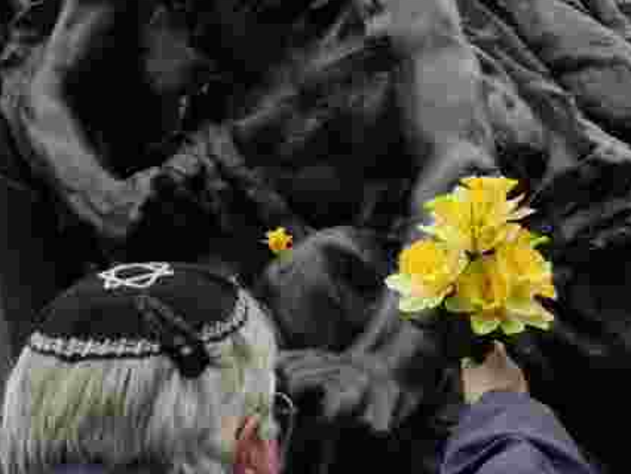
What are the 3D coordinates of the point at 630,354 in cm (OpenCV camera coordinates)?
(82, 30, 249)

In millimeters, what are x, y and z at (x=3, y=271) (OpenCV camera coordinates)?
(-953, 99, 2946)

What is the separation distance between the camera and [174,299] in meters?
1.30

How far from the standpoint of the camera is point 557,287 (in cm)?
244

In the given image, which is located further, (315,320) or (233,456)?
(315,320)

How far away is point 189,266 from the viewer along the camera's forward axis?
1.40 m

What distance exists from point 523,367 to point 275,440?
113 centimetres

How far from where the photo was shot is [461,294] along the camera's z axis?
1.56m

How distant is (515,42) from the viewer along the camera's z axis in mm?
3239

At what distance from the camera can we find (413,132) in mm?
2616

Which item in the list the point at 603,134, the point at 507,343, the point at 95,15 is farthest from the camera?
the point at 95,15

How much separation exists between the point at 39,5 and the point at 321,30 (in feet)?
3.98

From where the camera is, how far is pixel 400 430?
2.06m

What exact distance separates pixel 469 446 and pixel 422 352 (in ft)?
2.03

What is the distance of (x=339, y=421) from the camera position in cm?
203

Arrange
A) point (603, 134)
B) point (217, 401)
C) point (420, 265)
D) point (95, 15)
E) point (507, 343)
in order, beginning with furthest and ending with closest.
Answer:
point (95, 15)
point (603, 134)
point (507, 343)
point (420, 265)
point (217, 401)

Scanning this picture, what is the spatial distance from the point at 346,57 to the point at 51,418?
1897mm

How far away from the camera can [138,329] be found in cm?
125

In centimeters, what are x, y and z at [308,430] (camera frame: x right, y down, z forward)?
(-1, 40, 206)

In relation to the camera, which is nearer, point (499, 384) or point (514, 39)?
point (499, 384)

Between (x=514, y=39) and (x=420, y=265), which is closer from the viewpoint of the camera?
(x=420, y=265)

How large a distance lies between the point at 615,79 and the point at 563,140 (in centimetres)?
66

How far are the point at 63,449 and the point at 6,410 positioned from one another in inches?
5.0
